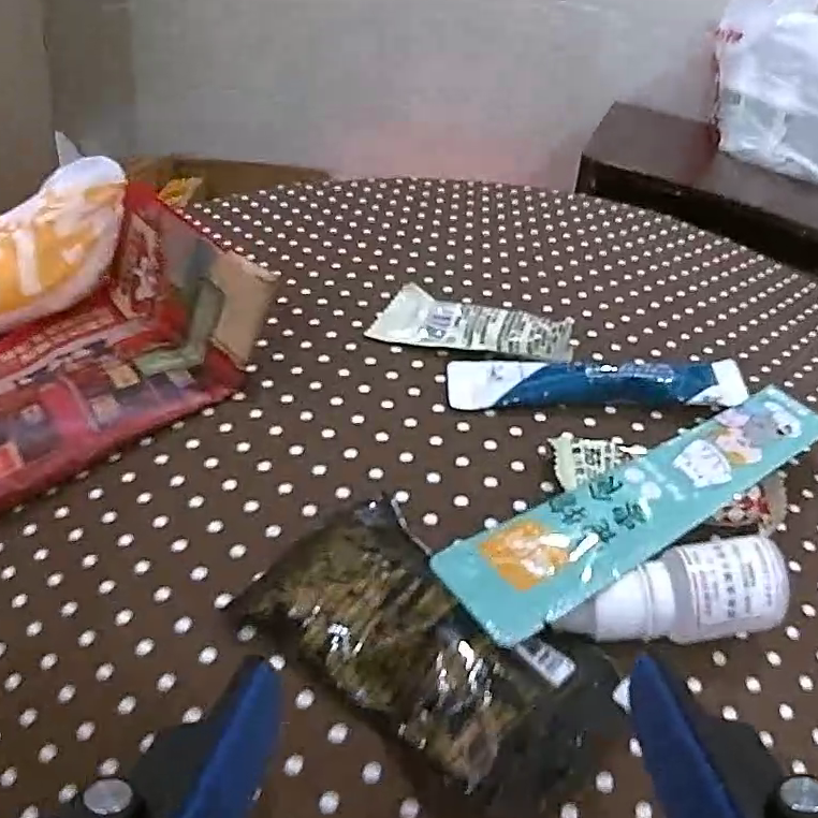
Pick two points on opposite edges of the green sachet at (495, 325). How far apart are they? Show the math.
Physical size ≈ 7.5 cm
Edges: (383, 311), (572, 336)
Size in the image = sqrt((572 - 383)^2 + (336 - 311)^2) = 191 px
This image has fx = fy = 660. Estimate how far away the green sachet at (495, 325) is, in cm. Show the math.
Distance = focal length * physical size / size in the image = 660 * 7.5 / 191 = 25.9 cm
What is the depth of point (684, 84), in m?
0.850
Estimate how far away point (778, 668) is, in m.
0.157
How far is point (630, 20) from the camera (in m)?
0.807
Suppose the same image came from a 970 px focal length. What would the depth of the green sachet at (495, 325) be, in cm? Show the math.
Distance = focal length * physical size / size in the image = 970 * 7.5 / 191 = 38.1 cm
